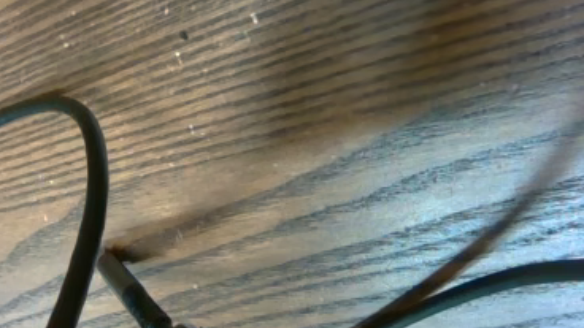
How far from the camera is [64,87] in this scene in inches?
5.46

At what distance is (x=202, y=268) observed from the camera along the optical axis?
15.2 cm

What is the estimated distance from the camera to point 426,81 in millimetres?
112

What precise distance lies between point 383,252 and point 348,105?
39 millimetres

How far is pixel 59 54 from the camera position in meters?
0.135

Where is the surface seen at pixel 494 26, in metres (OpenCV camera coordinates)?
(0.038, -0.026, 0.104)

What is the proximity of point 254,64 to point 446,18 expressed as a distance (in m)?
0.042

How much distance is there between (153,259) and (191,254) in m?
0.015

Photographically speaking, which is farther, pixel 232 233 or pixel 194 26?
pixel 232 233

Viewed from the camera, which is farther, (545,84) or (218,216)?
(218,216)

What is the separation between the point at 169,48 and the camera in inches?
4.91

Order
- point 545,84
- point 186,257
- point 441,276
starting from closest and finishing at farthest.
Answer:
point 545,84, point 441,276, point 186,257

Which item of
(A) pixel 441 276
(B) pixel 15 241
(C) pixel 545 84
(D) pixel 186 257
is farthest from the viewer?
(B) pixel 15 241

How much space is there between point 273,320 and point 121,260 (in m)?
0.053

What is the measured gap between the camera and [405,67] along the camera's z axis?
0.111m

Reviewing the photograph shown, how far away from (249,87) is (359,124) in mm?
27

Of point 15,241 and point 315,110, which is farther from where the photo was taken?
point 15,241

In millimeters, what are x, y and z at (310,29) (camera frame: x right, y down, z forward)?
(4, -29, 113)

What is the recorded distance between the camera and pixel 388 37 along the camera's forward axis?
0.110 meters

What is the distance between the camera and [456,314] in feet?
0.437

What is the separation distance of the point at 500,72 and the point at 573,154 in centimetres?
2.2

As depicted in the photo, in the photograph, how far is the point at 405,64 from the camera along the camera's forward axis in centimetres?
11.1

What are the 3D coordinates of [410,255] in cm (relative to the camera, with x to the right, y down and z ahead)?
(2.8, 2.3, 13.0)
